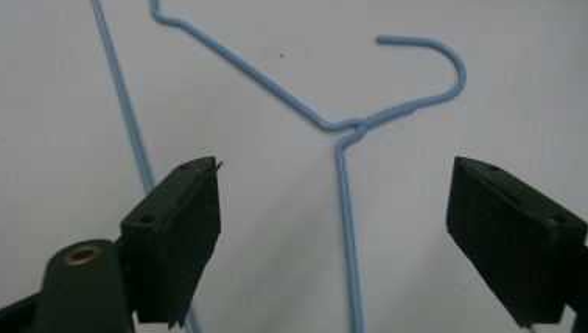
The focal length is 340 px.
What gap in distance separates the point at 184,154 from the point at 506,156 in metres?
0.17

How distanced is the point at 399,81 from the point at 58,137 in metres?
0.20

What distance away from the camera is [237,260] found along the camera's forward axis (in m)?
0.16

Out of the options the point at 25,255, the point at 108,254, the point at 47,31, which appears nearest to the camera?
the point at 108,254

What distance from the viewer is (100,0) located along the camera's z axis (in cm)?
23.1

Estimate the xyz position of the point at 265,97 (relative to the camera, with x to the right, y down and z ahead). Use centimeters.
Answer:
(-1.7, -4.0, 19.7)

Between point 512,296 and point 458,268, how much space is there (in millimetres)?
86

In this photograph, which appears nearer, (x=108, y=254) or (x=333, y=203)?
(x=108, y=254)

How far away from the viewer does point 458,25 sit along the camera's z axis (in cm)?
22.2

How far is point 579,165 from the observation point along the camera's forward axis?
17.8cm

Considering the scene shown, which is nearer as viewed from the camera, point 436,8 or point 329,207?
point 329,207

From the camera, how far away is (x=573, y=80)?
0.20 m

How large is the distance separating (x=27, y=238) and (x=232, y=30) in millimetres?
161

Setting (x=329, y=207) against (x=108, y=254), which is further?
(x=329, y=207)

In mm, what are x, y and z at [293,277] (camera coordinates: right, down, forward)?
(0, 50, 154)

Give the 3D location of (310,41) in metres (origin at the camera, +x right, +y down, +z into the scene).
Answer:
(0.011, -0.081, 0.215)

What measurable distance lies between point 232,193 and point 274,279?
0.05m

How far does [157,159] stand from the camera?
0.587 feet

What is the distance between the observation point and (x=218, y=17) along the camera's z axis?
22.4cm

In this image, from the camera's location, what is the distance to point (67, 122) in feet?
0.62

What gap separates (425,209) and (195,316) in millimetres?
118

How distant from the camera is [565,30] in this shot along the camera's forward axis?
22.0cm

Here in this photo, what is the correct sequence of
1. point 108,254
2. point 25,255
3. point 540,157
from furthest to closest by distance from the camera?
point 540,157
point 25,255
point 108,254
